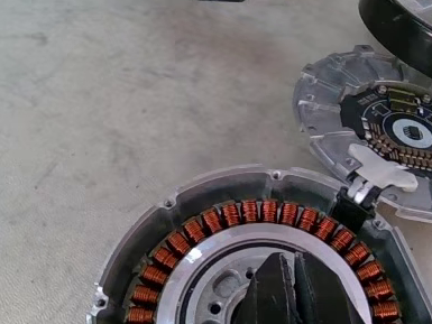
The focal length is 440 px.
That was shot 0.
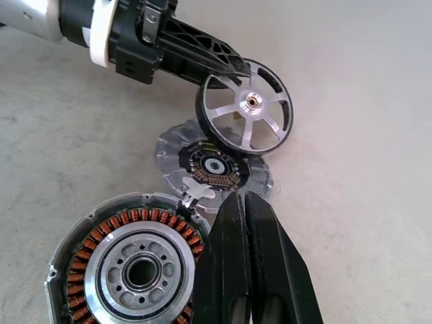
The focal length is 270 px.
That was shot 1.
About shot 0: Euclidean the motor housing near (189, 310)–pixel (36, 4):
18.3 cm
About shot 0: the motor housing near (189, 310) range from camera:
11.2 cm
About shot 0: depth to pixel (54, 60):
20.6 cm
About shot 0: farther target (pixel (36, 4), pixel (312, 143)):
pixel (36, 4)
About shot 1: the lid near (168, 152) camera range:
19.4 cm
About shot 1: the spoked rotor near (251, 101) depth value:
21.7 cm
